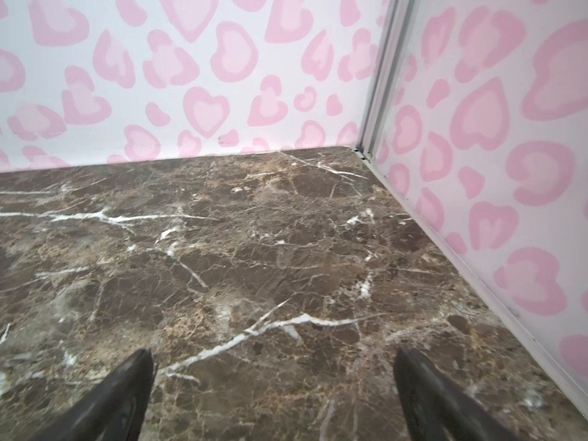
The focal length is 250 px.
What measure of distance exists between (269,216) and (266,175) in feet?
0.296

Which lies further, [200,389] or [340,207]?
[340,207]

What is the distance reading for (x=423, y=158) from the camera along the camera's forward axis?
1.295 feet

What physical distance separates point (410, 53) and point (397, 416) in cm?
43.8

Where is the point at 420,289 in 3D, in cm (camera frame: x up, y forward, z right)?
(-6.1, 24.6, 11.8)

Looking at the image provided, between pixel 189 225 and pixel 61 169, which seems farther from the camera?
pixel 61 169

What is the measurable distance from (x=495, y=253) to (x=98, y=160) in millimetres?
572

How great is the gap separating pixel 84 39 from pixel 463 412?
48.1cm

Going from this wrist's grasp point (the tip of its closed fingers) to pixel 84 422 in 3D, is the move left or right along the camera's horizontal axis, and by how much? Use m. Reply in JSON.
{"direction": "left", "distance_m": 0.045}

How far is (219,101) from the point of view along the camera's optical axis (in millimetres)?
393

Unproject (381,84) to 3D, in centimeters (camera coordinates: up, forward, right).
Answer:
(20.9, 42.2, 14.2)

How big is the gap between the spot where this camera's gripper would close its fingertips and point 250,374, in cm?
10.2

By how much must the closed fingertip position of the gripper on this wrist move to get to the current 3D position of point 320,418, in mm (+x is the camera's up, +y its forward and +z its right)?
(-71, 71, 27)

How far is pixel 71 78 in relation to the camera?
0.322 m

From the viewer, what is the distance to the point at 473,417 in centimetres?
6.4

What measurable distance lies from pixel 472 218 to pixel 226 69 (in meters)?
0.391

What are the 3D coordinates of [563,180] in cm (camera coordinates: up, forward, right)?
(3.4, 24.7, 24.2)

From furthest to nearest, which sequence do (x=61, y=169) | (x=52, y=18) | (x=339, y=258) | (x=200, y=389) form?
(x=61, y=169) > (x=52, y=18) > (x=339, y=258) > (x=200, y=389)

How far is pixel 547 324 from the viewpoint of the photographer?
0.268m

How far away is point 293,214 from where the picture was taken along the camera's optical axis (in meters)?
0.309

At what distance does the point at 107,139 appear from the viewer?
0.378 meters

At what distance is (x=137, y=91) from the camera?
0.353 metres

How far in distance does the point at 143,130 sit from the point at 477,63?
0.466 metres

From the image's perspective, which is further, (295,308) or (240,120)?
(240,120)

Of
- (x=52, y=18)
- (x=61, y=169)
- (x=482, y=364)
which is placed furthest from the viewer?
(x=61, y=169)

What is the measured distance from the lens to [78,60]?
0.313m

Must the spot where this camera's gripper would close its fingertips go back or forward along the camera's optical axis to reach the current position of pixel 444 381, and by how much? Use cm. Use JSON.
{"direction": "back", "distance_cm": 1.8}
